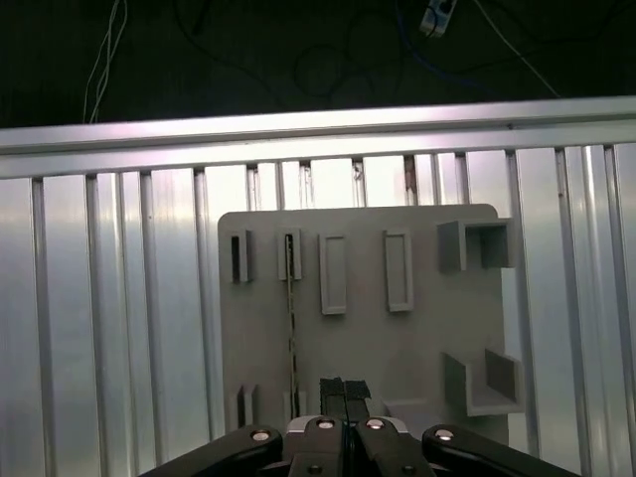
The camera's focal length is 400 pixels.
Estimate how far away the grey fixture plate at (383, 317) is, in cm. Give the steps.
True size ≈ 20.5 cm
Opposite edges: (222, 331), (502, 322)
Apparent size = sqrt((502 - 222)^2 + (331 - 322)^2) = 280 px
Distance from the camera = focal length * true size / apparent size = 400 * 20.5 / 280 = 29.3 cm
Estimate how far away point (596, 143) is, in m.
0.31
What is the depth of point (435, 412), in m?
0.28
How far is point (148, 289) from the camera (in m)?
0.29
